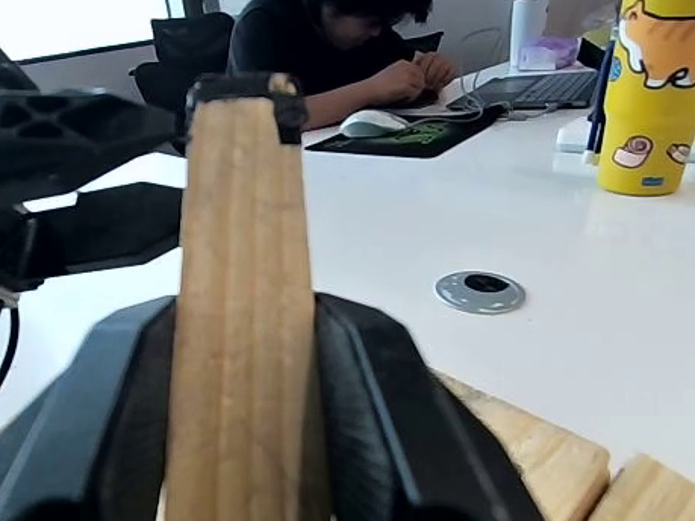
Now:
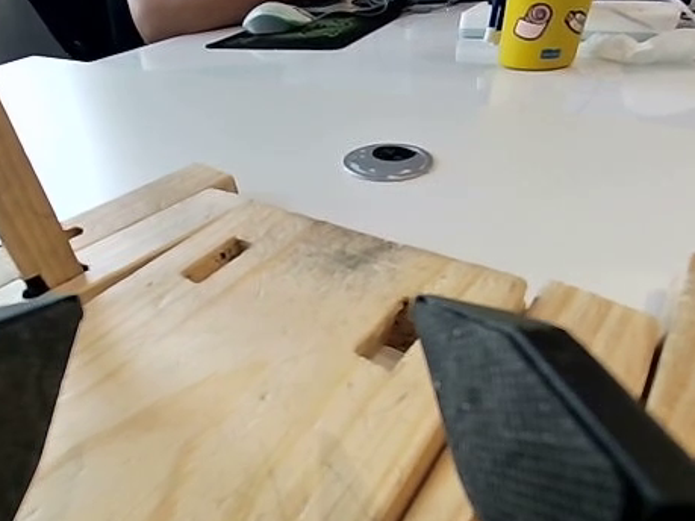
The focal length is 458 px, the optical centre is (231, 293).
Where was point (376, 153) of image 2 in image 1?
[468, 282]
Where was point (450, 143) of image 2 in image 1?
[545, 275]
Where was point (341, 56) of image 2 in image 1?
[435, 165]
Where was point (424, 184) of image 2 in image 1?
[516, 319]
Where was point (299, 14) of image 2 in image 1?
[393, 121]
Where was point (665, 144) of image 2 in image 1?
out of view
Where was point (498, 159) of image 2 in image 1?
[594, 299]
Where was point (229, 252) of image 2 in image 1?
hidden
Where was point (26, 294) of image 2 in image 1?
hidden
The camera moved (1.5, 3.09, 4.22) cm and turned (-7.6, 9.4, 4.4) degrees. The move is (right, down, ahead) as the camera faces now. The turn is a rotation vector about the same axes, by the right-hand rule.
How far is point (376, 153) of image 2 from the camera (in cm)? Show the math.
Match in image 1: (468, 282)
Lens distortion: small
Corrected for the turn = (468, 282) rotated by (7.6, -9.4, -4.4) degrees = (378, 209)
Shift in y = 209 - 153 = 56 px
Pixels from centre = 209 - 293 = -84 px
Depth = (focal length * move down - pixels from centre * move ahead) / shift = (458 * 3.09 - (-84) * 4.22) / 56 = (1415.22 - (-354.48)) / 56 = 1769.7 / 56 = 31.6 cm
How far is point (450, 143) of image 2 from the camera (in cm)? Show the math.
Match in image 1: (545, 275)
Lens distortion: small
Corrected for the turn = (545, 275) rotated by (7.6, -9.4, -4.4) degrees = (445, 198)
Shift in y = 198 - 143 = 55 px
Pixels from centre = 198 - 293 = -95 px
Depth = (focal length * move down - pixels from centre * move ahead) / shift = (458 * 3.09 - (-95) * 4.22) / 55 = (1415.22 - (-400.9)) / 55 = 1816.12 / 55 = 33.0 cm
